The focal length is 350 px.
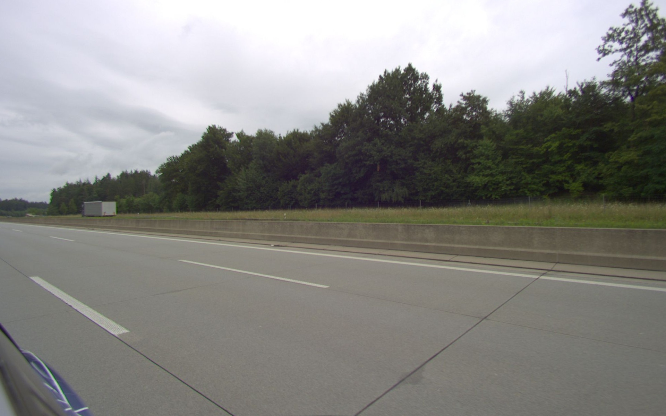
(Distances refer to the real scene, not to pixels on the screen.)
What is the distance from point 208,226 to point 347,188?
3923 centimetres

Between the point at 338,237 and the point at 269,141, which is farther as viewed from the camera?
the point at 269,141

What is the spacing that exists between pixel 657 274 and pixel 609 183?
3649cm

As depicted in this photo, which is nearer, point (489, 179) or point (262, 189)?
point (489, 179)

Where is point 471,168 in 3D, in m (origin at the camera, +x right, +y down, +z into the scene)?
(19.07, -4.98, 46.08)

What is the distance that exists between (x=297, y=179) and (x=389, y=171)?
25.1m

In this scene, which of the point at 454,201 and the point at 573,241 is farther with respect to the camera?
the point at 454,201

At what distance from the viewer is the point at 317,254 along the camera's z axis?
39.0ft

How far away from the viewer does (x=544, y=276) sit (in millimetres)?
7493

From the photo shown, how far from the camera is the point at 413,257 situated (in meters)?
10.9

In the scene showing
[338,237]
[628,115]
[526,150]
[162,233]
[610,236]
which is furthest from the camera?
[526,150]

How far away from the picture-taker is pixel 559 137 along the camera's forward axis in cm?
4161

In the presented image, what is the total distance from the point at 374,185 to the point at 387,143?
680 centimetres

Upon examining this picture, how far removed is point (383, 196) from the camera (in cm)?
5100

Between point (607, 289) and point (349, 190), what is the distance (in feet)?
174

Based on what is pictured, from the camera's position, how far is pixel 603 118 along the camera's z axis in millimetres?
41289

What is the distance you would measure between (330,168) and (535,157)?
2887 cm

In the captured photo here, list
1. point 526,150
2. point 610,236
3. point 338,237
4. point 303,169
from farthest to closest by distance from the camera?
point 303,169
point 526,150
point 338,237
point 610,236

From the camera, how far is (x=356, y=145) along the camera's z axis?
52.8 meters

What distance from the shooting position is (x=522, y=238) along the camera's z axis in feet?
31.5

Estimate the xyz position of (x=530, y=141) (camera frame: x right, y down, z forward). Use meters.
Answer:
(26.35, -8.27, 45.05)

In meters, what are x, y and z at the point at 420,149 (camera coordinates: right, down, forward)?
(14.93, -8.95, 55.96)

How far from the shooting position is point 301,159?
7122 centimetres
